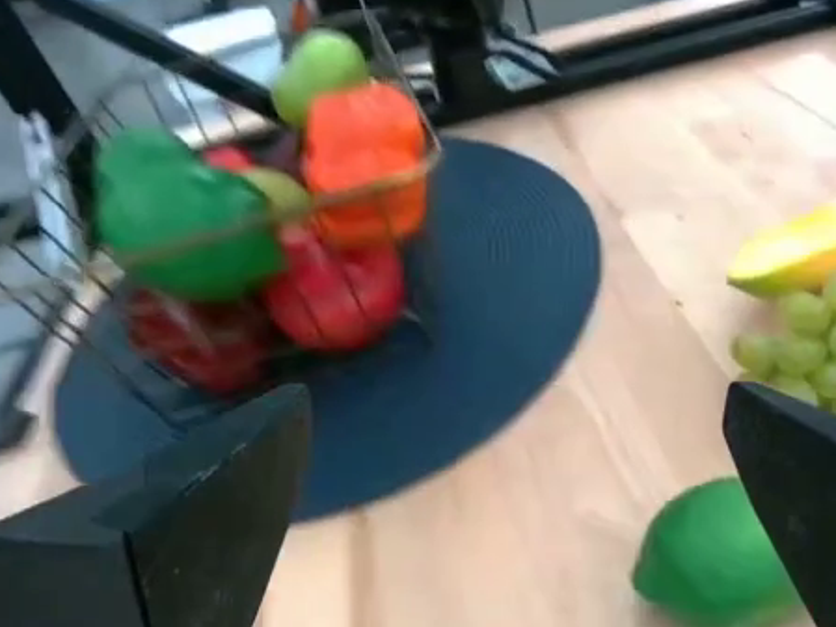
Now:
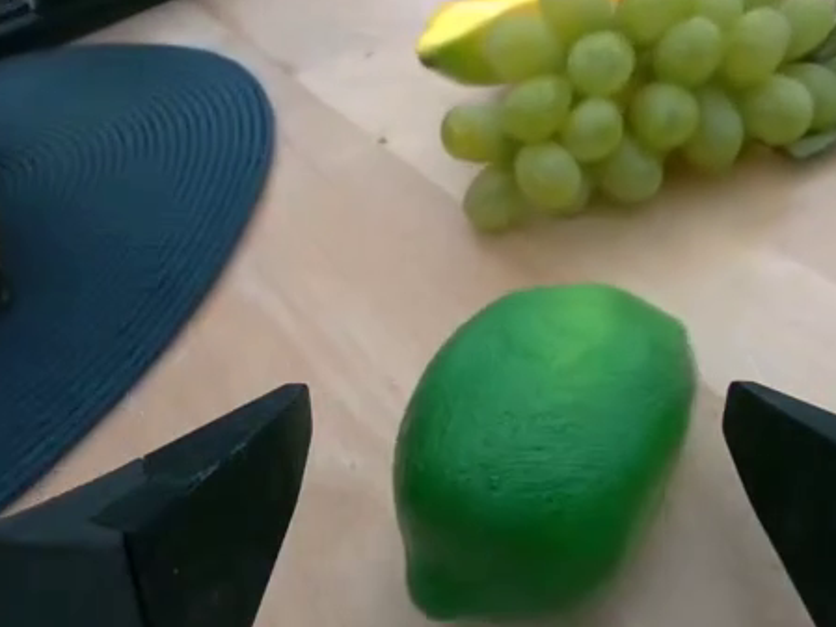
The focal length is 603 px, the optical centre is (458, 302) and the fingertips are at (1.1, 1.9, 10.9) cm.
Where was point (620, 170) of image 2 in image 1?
out of view
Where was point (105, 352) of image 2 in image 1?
[483, 400]
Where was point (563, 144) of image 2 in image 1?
[812, 383]
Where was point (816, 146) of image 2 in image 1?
out of view
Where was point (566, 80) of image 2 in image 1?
[826, 345]
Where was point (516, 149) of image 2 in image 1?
[778, 373]
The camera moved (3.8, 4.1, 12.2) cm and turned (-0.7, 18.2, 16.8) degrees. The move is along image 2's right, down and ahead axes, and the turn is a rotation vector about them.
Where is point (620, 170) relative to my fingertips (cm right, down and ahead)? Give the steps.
In image 1: out of view, so can't triangulate
Depth ~ 16.6 cm
Right of the camera = (x - centre x) * depth / focal length = (620 - 458) * 16.6 / 603 = 4.5 cm
Down from the camera = (y - centre y) * depth / focal length = (170 - 302) * 16.6 / 603 = -3.6 cm
From the fingertips = (right, down, depth) - fingertips = (4.5, -3.6, 16.6) - (1.1, 1.9, 10.9) = (3.4, -5.5, 5.7) cm
Would closing now pinch that exact spot? no
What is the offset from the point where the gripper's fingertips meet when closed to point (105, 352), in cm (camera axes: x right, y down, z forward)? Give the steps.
In image 1: (483, 400)
Lens distortion: small
Without the rotation = (483, 400) rotated by (0.7, -18.2, -16.8) degrees = (318, 412)
Shift in x = 318 - 105 = 213 px
Pixels from centre = 318 - 458 = -140 px
Depth = (focal length * move right - pixels from centre * move ahead) / shift = (603 * 3.8 - (-140) * 12.2) / 213 = (2291.4 - (-1708)) / 213 = 3999.4 / 213 = 18.8 cm
Right of the camera = (x - centre x) * depth / focal length = (105 - 458) * 18.8 / 603 = -11.0 cm
Down from the camera = (y - centre y) * depth / focal length = (352 - 302) * 18.8 / 603 = 1.6 cm
From the fingertips = (right, down, depth) - fingertips = (-11.0, 1.6, 18.8) - (1.1, 1.9, 10.9) = (-12.1, -0.3, 7.9) cm
Would closing now pinch that exact spot? no
